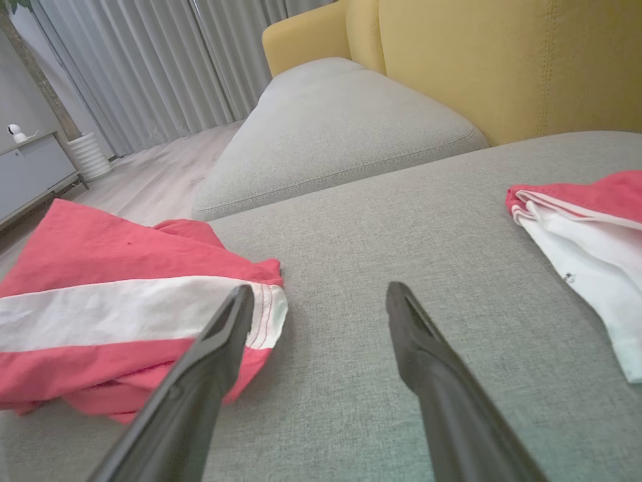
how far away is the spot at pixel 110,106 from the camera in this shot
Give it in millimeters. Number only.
3429

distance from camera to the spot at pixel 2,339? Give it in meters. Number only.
0.174

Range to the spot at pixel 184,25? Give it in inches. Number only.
122.8

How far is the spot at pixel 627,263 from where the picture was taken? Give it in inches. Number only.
6.2

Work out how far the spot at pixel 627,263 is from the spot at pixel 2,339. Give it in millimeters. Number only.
333

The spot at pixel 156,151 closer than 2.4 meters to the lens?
No.

